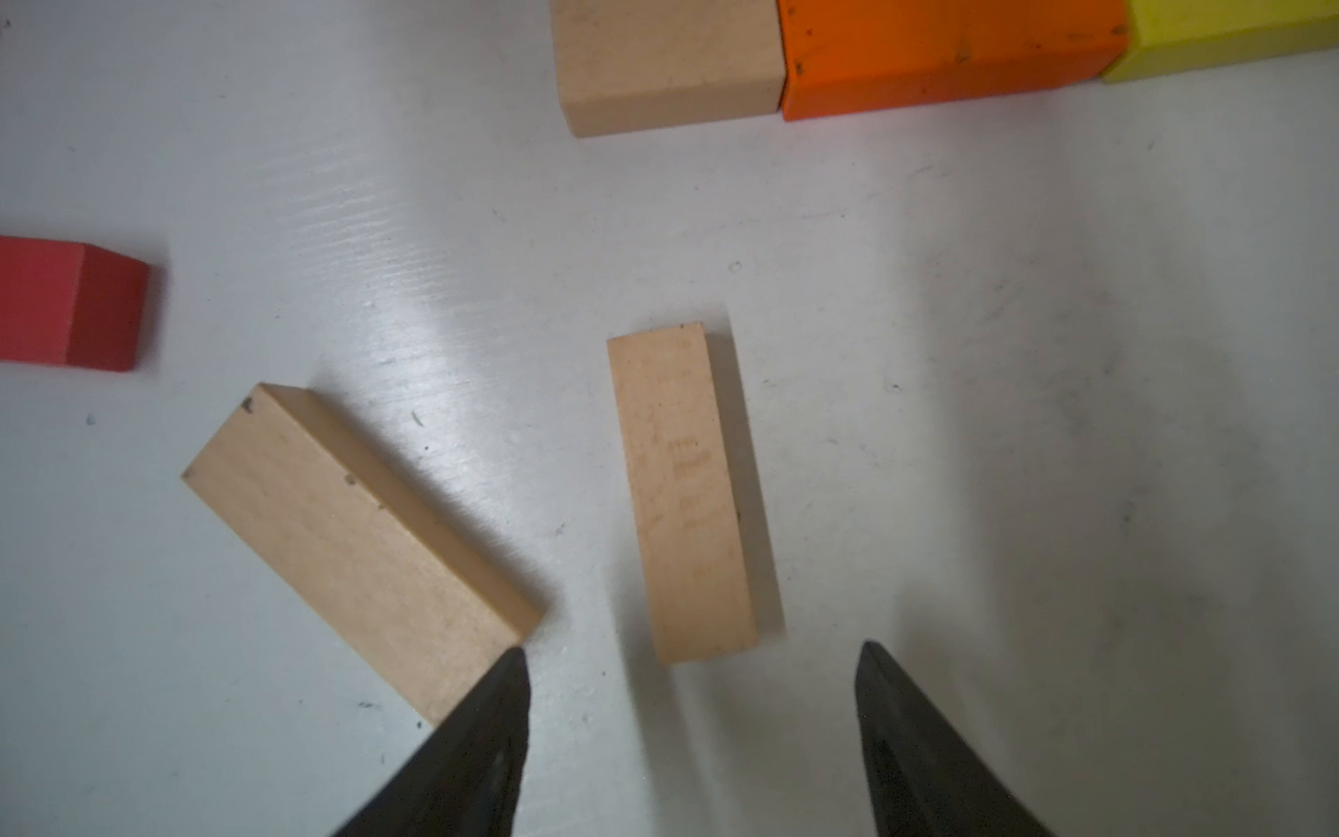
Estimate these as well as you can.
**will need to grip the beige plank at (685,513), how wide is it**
I'd put it at 0.024 m.

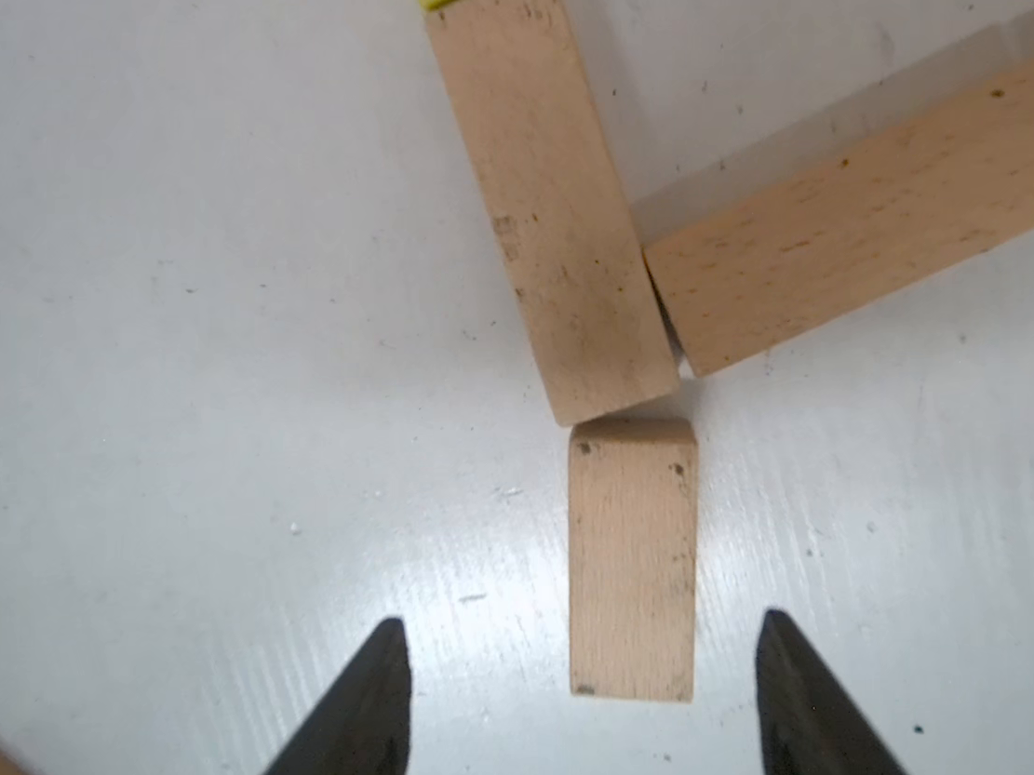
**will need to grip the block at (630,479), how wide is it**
I'd put it at 0.029 m.

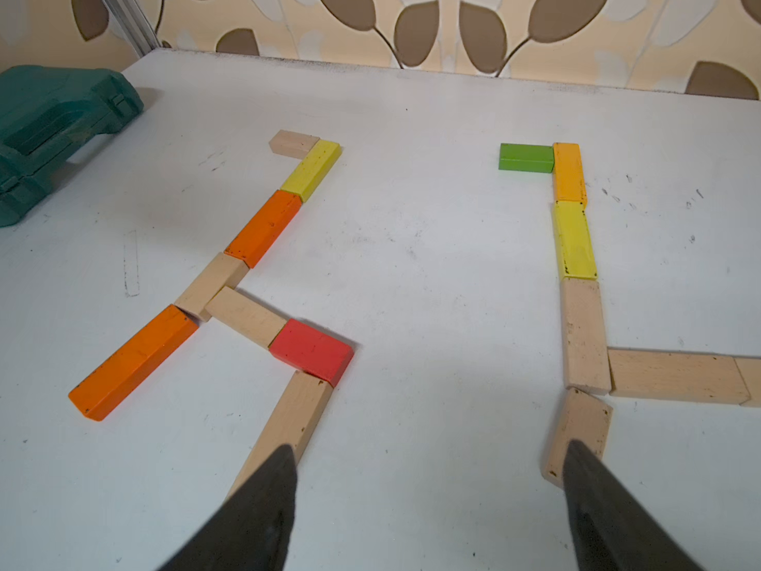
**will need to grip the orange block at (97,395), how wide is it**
I'd put it at 0.034 m.

